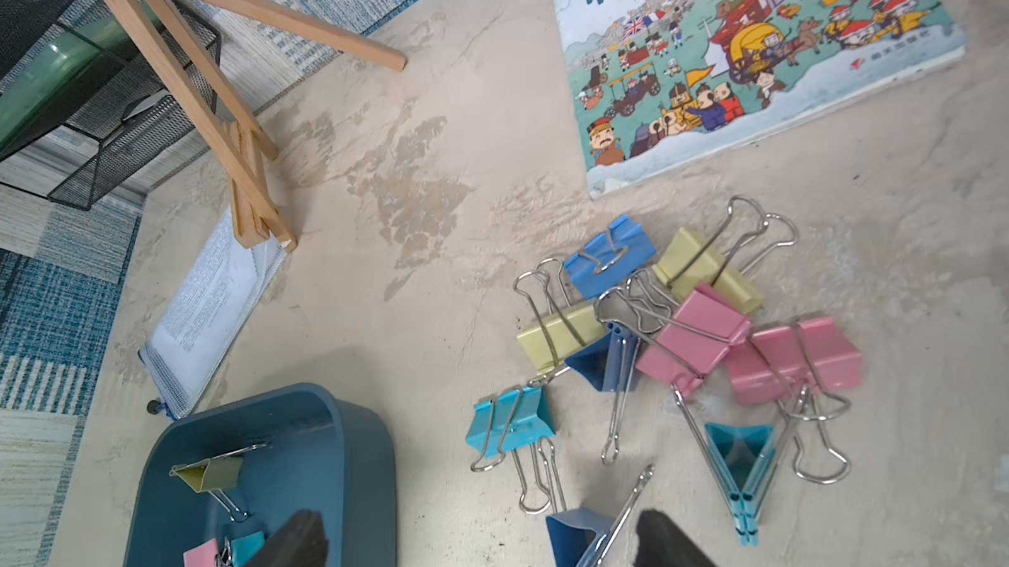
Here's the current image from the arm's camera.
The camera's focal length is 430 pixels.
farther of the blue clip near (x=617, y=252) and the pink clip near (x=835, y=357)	The blue clip.
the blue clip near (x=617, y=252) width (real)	0.03 meters.
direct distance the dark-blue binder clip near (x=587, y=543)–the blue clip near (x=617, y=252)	0.14 meters.
